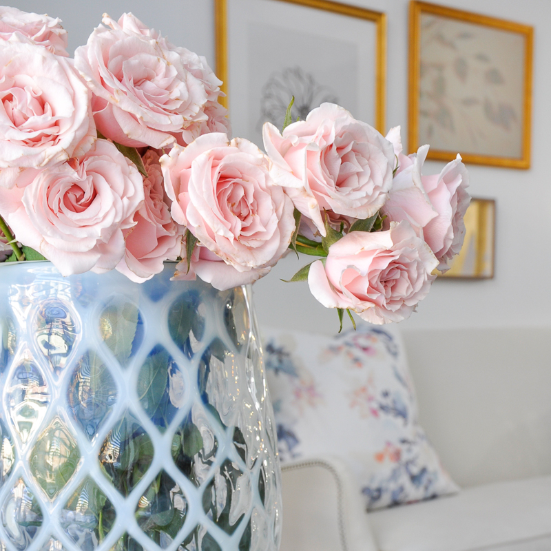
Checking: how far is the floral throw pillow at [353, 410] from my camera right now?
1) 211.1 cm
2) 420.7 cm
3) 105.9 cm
1
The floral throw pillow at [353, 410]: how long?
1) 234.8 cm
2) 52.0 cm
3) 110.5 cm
2
